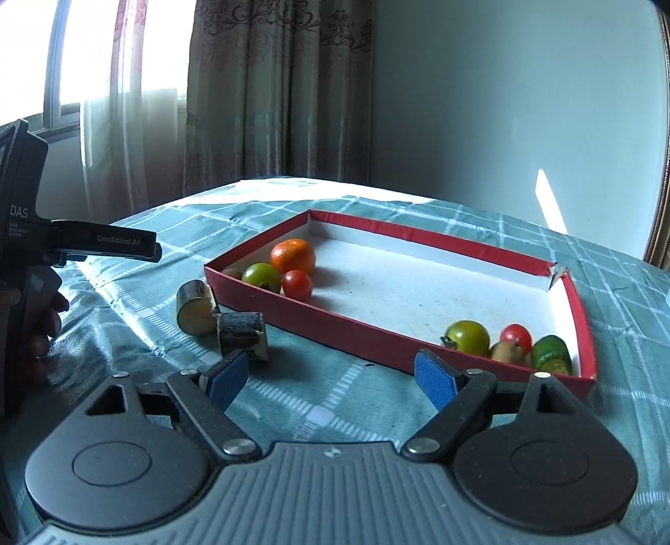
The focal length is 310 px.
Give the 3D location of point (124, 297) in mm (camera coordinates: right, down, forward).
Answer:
(-201, 18, 257)

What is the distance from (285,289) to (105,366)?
0.518 ft

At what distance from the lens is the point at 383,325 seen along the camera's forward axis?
244 millimetres

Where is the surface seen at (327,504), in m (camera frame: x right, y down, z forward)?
(-0.001, 0.037, 0.041)

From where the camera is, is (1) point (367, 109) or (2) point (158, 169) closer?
(2) point (158, 169)

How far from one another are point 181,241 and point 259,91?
0.715 metres

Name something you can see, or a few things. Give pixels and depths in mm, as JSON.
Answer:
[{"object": "red tomato", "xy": [296, 284], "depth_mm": 257}, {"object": "red tray", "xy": [377, 335], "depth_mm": 192}, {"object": "green tomato", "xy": [467, 336], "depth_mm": 191}, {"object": "brown fruit", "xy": [508, 351], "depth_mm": 182}]

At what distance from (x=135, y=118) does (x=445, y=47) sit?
1.132 meters

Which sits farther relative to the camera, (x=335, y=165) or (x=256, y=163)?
(x=335, y=165)

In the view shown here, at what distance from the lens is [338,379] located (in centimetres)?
19.5

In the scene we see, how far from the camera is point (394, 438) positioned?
154 mm

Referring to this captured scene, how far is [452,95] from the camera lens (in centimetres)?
99.6

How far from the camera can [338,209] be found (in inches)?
20.60

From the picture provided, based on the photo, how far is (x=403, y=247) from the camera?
356mm

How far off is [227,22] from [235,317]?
3.445ft

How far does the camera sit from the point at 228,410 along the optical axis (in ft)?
0.535

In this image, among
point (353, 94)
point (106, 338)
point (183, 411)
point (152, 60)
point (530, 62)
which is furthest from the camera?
point (353, 94)

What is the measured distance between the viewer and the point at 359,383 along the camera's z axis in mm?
192
